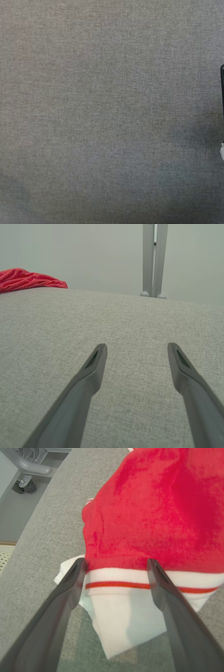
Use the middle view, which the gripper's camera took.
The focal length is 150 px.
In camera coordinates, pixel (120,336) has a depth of 8.2in.
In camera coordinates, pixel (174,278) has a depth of 20.9in.
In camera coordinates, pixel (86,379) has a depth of 3.1in.
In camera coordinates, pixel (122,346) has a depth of 7.5in.
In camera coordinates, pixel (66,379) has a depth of 6.5in.
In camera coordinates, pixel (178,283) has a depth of 21.0in.
